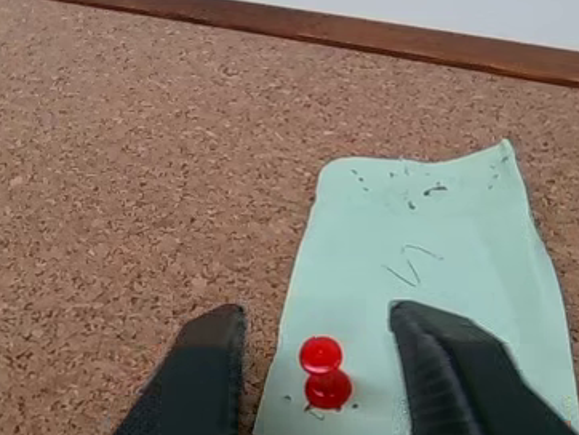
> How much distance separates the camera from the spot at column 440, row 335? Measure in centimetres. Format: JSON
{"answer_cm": 8.4}
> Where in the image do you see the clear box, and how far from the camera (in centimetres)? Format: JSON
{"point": null, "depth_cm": null}
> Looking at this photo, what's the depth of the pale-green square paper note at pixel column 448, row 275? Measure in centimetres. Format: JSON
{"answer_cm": 12.1}
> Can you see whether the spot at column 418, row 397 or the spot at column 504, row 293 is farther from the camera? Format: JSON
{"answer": "spot at column 504, row 293"}
